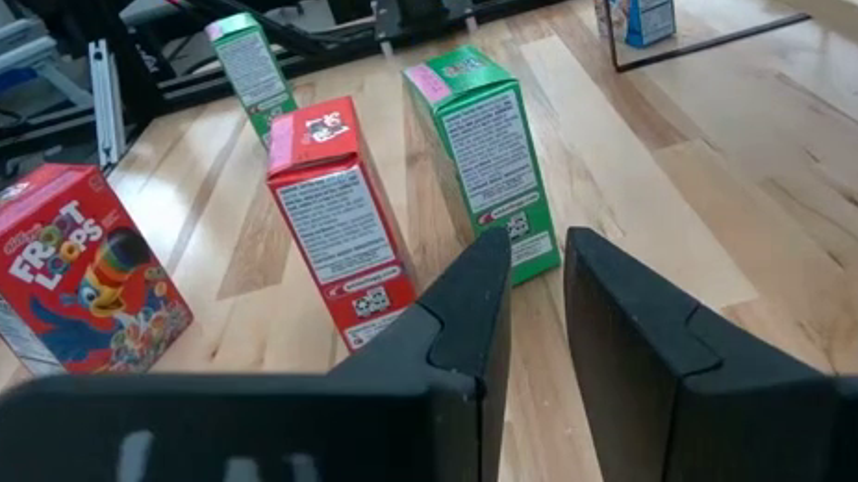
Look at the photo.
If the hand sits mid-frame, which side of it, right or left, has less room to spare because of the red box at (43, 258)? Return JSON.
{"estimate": "left"}
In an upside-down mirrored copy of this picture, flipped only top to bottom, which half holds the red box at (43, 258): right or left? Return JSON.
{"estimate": "left"}
